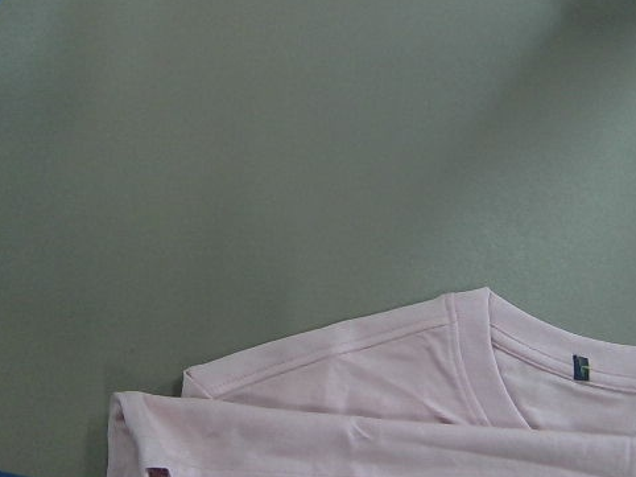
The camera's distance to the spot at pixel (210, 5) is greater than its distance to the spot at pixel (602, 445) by 6.8 cm.
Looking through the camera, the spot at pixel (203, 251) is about 30.4 cm away.
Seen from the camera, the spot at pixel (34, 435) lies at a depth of 26.1 cm.
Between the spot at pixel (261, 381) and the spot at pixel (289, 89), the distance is 16.4 cm.
